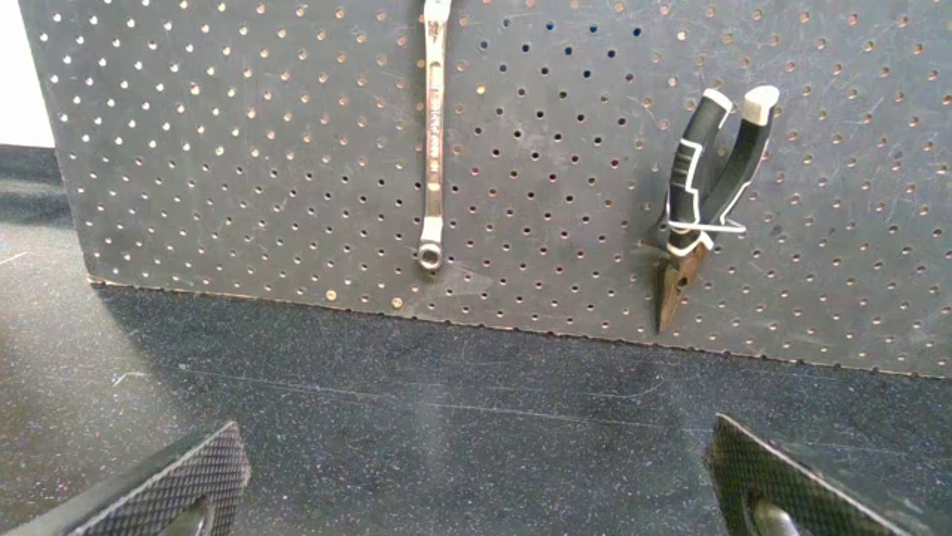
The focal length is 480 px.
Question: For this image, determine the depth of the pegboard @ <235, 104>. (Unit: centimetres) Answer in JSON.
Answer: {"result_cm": 32.9}

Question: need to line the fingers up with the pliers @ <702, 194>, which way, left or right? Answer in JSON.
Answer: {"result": "right"}

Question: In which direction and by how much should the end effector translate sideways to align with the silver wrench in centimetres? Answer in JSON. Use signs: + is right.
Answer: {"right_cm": -4.2}

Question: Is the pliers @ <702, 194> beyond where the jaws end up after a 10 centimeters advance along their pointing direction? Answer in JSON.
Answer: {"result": true}

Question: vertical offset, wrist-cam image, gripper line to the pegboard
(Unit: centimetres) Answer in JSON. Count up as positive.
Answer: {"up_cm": 2.8}

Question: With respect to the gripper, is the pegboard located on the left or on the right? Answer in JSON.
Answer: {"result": "left"}

